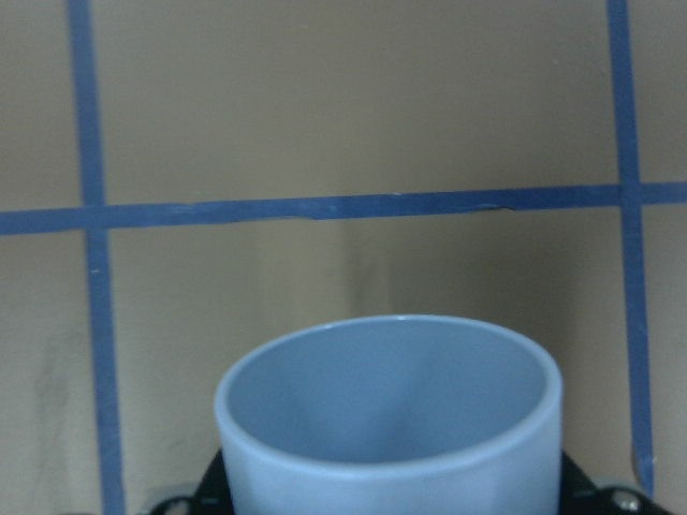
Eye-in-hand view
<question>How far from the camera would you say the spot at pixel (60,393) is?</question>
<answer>20.9 cm.</answer>
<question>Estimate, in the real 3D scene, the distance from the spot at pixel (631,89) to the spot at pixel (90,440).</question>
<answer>28.2 cm.</answer>
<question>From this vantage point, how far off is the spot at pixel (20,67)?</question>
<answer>20.6 cm.</answer>
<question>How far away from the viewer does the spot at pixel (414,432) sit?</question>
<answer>16.3 cm.</answer>
